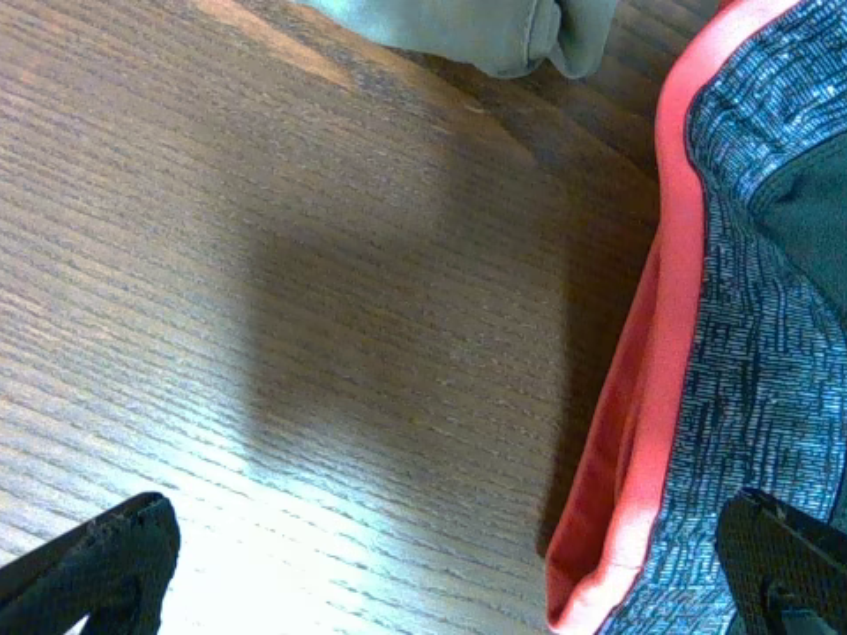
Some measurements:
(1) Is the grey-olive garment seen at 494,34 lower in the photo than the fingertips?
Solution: no
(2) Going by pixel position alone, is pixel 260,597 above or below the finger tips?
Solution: below
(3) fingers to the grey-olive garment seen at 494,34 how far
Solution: 124 mm
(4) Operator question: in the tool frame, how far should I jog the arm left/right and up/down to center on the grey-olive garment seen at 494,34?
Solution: right: 12 mm, then up: 73 mm
